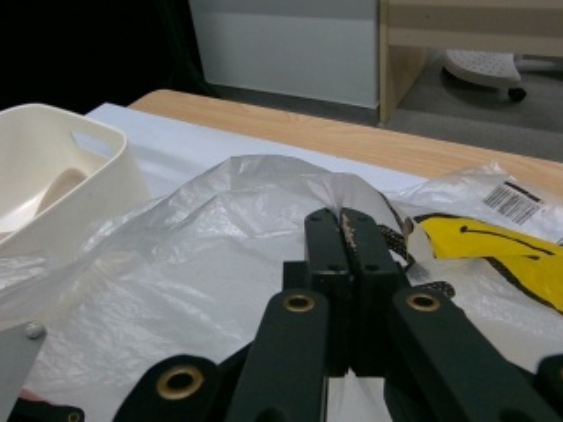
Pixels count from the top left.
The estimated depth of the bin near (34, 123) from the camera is 0.40 meters.
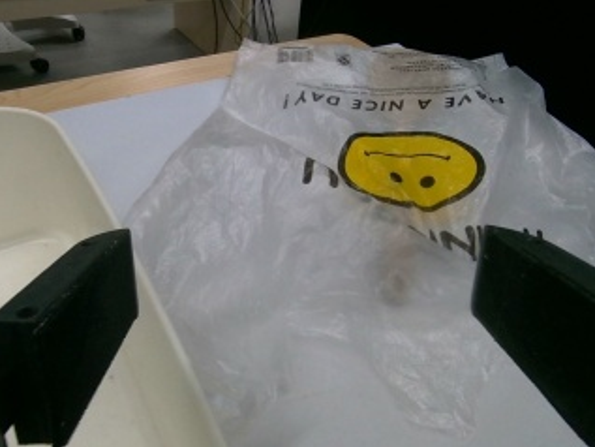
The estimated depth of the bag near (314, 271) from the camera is 0.28 meters.
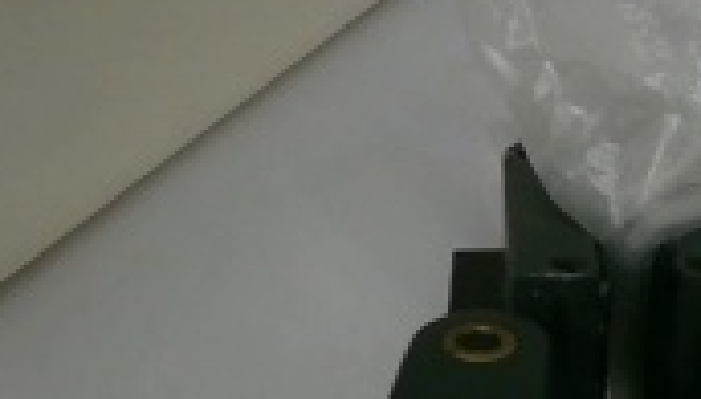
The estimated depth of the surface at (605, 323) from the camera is 0.08 meters.
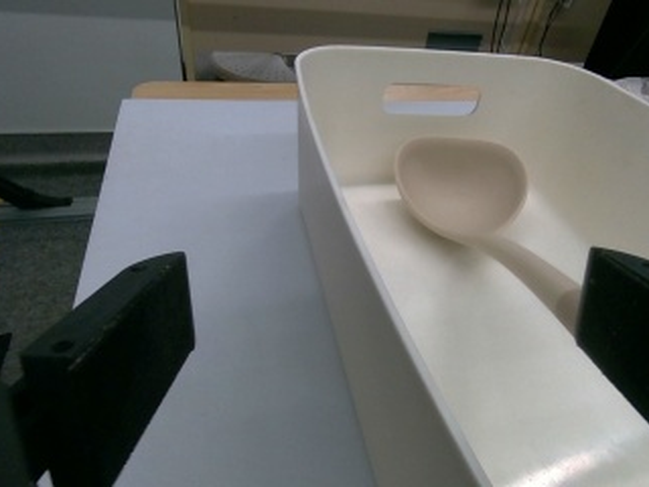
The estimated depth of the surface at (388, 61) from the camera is 0.27 meters.
